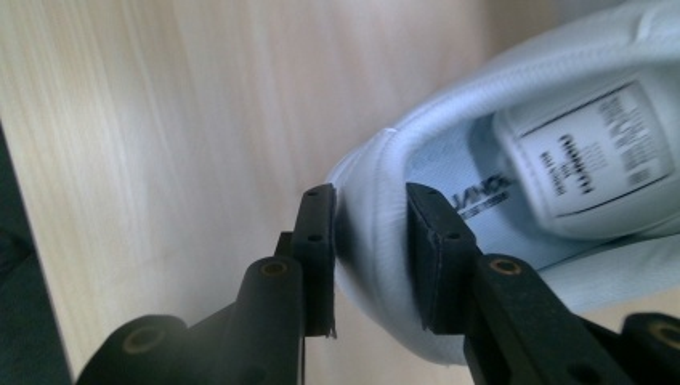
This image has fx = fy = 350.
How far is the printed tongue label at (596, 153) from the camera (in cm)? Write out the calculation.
Actual size ≈ 3.8 cm
Edge pixels: (576, 109), (616, 198)
Apparent size = √((616 − 576)² + (198 − 109)²) = 98 px
Distance = focal length × actual size ÷ apparent size = 350 × 3.8 ÷ 98 = 13.6 cm
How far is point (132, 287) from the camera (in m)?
0.20
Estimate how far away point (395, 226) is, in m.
0.09
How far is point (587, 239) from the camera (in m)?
0.15
